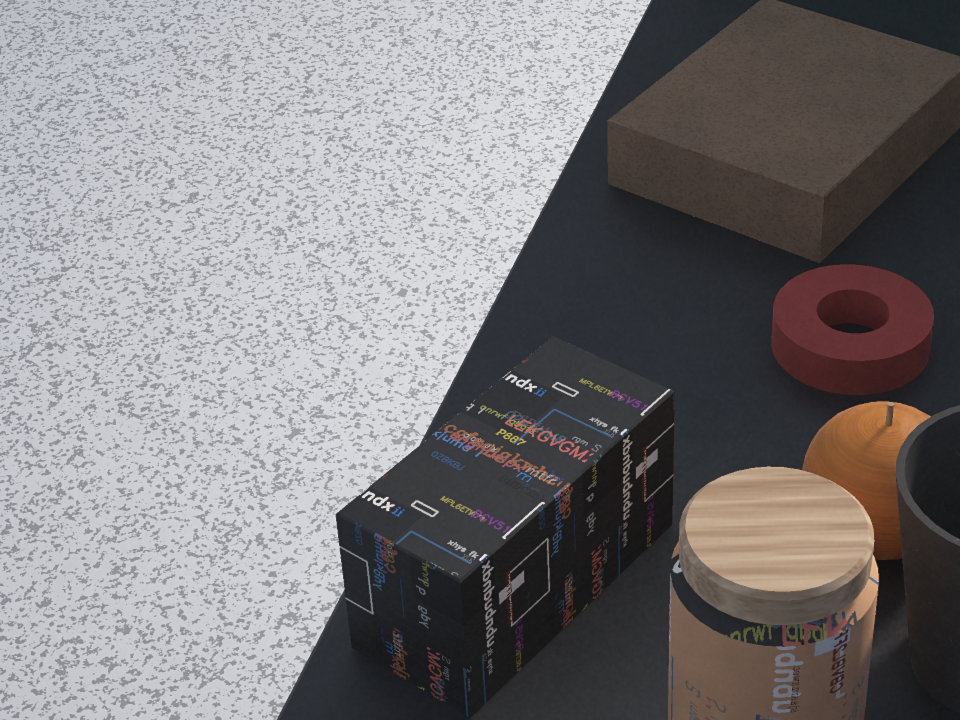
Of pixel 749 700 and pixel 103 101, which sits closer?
pixel 749 700

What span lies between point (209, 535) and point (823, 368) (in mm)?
1022

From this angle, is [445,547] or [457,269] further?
[457,269]

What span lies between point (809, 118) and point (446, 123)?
136.4cm

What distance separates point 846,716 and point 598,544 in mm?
134

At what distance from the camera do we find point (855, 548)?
0.664 meters

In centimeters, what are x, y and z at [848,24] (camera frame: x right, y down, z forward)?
(19.0, -17.3, 106.7)

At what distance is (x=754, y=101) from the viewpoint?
101.3 cm

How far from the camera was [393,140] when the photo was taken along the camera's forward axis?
231.7 centimetres

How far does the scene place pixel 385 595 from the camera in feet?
2.476

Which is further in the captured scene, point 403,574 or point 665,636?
point 665,636

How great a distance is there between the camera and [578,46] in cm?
246.0

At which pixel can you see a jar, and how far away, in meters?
[771,600], 0.650 meters

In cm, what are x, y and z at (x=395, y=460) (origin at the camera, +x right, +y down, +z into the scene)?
(-7.7, 9.2, 189.3)

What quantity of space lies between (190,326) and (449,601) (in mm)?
1371

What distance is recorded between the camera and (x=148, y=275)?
2.137 m

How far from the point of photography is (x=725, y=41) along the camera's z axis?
3.476 ft

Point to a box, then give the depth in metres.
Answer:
(507, 522), 0.739 metres

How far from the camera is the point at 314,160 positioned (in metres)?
2.292
